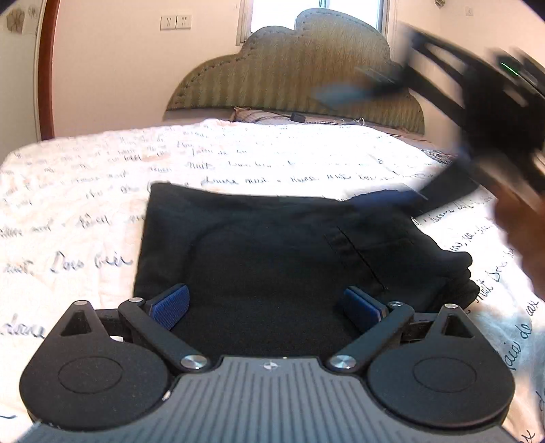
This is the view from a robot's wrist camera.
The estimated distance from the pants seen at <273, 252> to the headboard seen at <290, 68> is 1487 mm.
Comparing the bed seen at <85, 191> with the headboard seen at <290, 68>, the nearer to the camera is the bed.
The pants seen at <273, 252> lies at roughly 185 mm from the camera.
